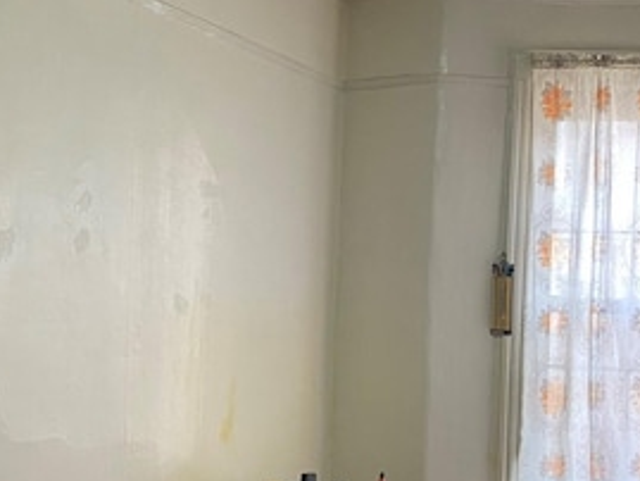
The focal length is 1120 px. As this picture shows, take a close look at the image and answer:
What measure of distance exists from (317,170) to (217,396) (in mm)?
1150

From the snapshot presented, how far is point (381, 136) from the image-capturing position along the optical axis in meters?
4.72

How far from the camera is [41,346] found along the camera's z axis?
10.1 ft

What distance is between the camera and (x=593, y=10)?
15.3 feet

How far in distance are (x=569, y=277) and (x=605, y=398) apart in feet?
1.65

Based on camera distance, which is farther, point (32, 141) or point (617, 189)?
point (617, 189)

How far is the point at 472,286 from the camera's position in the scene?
4.60 meters

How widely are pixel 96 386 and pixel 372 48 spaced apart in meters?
2.11

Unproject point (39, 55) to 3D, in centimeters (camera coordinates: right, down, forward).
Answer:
(-77, -50, 311)

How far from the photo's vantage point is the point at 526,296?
455 centimetres

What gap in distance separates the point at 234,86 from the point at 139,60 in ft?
1.88

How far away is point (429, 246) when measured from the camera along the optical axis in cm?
460

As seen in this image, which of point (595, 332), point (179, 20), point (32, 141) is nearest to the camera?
point (32, 141)

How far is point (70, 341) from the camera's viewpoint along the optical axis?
126 inches

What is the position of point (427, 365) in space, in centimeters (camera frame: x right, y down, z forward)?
(44, 51, 456)

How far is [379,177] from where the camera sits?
4.72 m

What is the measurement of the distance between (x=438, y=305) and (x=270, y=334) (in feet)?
2.49

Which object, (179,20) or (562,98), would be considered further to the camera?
(562,98)

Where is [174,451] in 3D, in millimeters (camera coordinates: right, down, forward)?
(-482, 699, 3659)

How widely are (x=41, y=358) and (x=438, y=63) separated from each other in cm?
226

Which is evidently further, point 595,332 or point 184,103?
point 595,332

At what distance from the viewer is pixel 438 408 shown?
4.55 metres

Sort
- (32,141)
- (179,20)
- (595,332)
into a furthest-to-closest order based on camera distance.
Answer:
(595,332), (179,20), (32,141)
